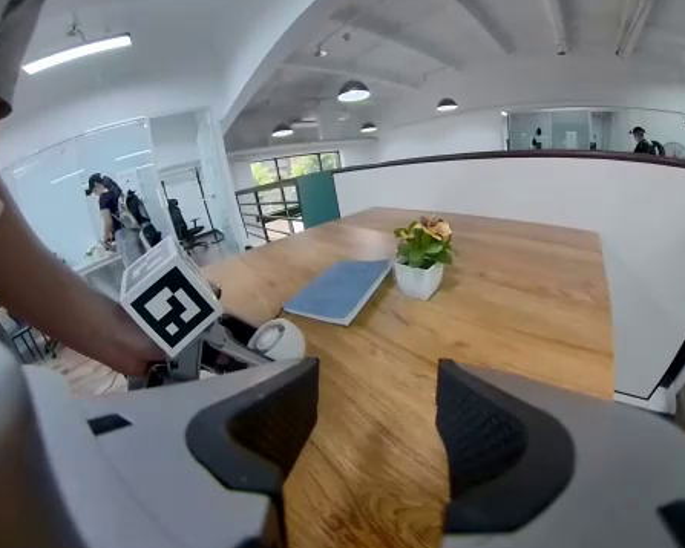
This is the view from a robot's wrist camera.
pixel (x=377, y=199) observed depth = 119 cm
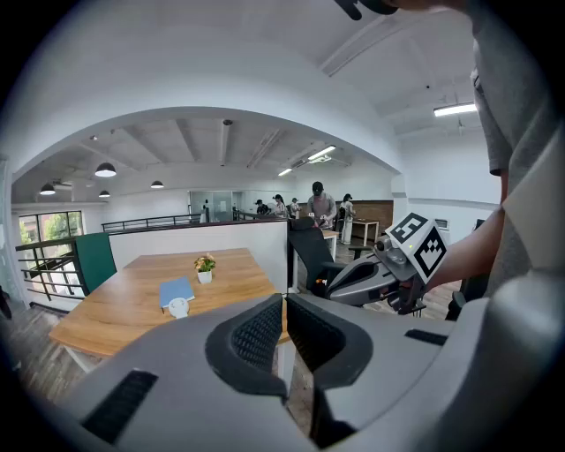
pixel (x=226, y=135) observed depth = 353 cm
